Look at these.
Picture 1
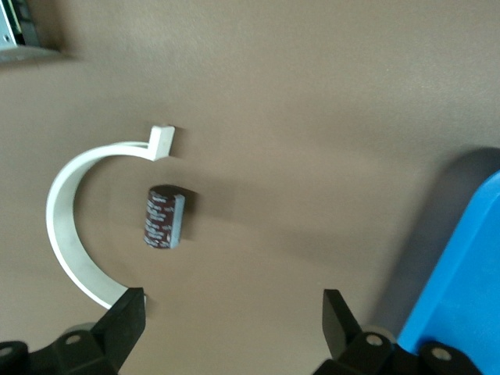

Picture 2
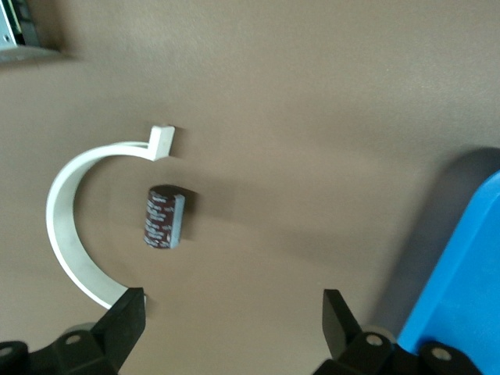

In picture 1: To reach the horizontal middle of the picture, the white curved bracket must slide right.
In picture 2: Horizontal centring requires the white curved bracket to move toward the right.
